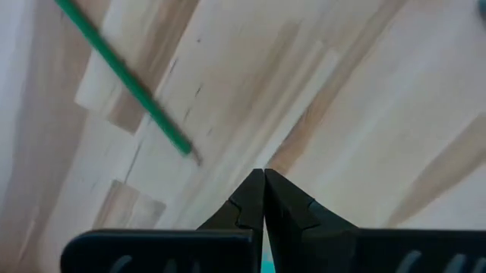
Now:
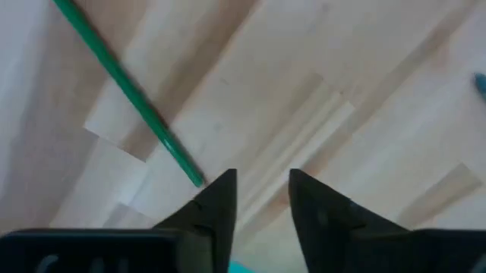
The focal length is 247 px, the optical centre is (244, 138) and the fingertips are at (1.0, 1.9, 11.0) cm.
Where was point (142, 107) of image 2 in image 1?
[125, 76]
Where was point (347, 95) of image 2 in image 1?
[330, 42]
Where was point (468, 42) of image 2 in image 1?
out of view
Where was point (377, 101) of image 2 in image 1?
[365, 45]
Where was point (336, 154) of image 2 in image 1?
[328, 110]
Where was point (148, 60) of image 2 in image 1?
[125, 28]
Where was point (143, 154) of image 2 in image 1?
[132, 126]
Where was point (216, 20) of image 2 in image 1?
out of view
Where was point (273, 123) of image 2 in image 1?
[256, 80]
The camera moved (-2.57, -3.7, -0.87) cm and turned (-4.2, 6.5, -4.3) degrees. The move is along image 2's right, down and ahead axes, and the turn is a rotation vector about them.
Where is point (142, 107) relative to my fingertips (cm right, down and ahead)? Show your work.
Same point in image 1: (125, 76)
Lens distortion: small
Without the rotation = (125, 76) rotated by (4.2, -6.5, 4.3) degrees = (91, 41)
Parallax in y = 41 - 107 = -66 px
Pixels from centre = 41 - 138 = -97 px
Depth = (focal length * move down - pixels from centre * move ahead) / parallax = (247 * (-3.7) - (-97) * (-0.87)) / (-66) = (-913.9 - 84.39) / (-66) = -998.29 / (-66) = 15.1 cm
Right of the camera = (x - centre x) * depth / focal length = (142 - 244) * 15.1 / 247 = -6.2 cm
Down from the camera = (y - centre y) * depth / focal length = (107 - 138) * 15.1 / 247 = -1.9 cm
Offset = (right, down, depth) - fingertips = (-6.2, -1.9, 15.1) - (1.0, 1.9, 11.0) = (-7.2, -3.8, 4.1) cm
Between the fingers? no
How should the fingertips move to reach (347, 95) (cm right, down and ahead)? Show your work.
Same point in image 1: (330, 42)
Lens distortion: small
Without the rotation = (330, 42) rotated by (4.2, -6.5, 4.3) degrees = (309, 30)
Parallax in y = 30 - 95 = -65 px
Pixels from centre = 30 - 138 = -108 px
Depth = (focal length * move down - pixels from centre * move ahead) / parallax = (247 * (-3.7) - (-108) * (-0.87)) / (-65) = (-913.9 - 93.96) / (-65) = -1007.86 / (-65) = 15.5 cm
Right of the camera = (x - centre x) * depth / focal length = (347 - 244) * 15.5 / 247 = 6.5 cm
Down from the camera = (y - centre y) * depth / focal length = (95 - 138) * 15.5 / 247 = -2.7 cm
Offset = (right, down, depth) - fingertips = (6.5, -2.7, 15.5) - (1.0, 1.9, 11.0) = (5.5, -4.6, 4.5) cm
Between the fingers? no
